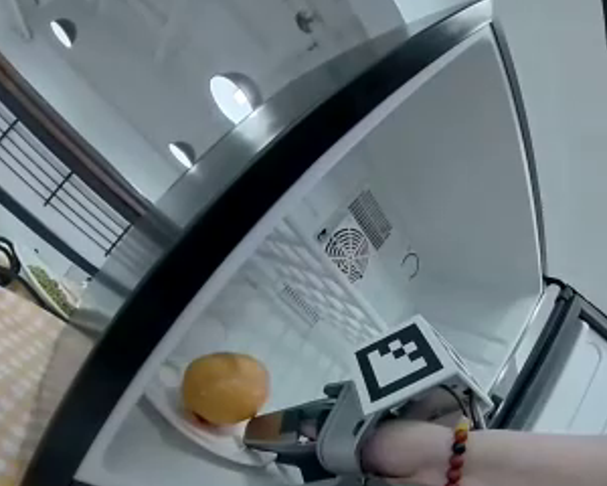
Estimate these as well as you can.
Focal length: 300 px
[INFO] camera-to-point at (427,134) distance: 13.9 inches
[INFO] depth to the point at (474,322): 16.5 inches
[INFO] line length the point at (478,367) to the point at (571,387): 5.7 inches
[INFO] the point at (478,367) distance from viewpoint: 14.4 inches
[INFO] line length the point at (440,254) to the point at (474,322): 5.3 inches
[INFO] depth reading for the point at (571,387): 11.6 inches
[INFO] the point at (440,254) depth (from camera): 19.4 inches
